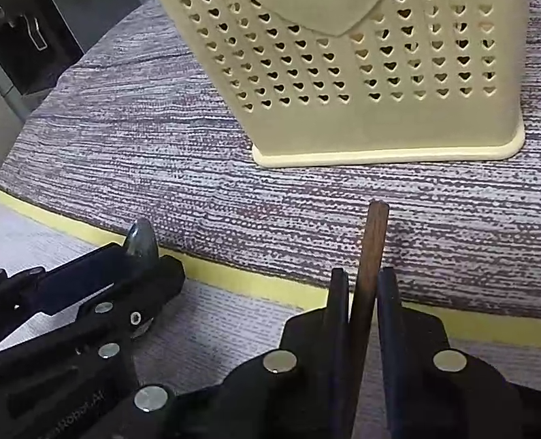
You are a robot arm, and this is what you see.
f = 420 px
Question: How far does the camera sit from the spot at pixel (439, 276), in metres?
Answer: Its depth is about 0.142 metres.

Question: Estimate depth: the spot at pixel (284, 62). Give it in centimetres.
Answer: I'd estimate 15.3 centimetres.

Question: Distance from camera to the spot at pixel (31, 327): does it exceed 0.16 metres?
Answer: Yep.

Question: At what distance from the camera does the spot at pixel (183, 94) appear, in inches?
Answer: It's about 11.2 inches away.

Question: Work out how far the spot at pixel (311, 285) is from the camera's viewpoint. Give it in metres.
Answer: About 0.163 metres.

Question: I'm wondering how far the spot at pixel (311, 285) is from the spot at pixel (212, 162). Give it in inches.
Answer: ~3.9 inches

